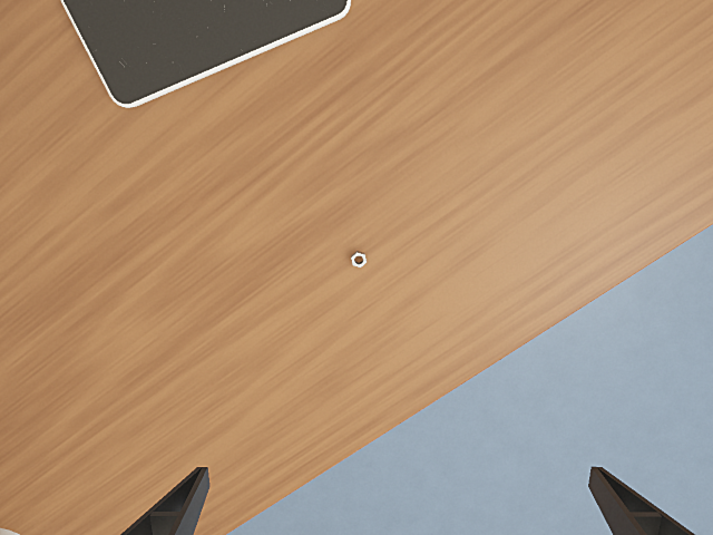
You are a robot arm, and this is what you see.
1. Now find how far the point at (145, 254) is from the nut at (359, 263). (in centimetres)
14.8 centimeters
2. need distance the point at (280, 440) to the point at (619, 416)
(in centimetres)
137.7 centimeters
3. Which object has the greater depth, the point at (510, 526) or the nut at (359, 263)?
The point at (510, 526)
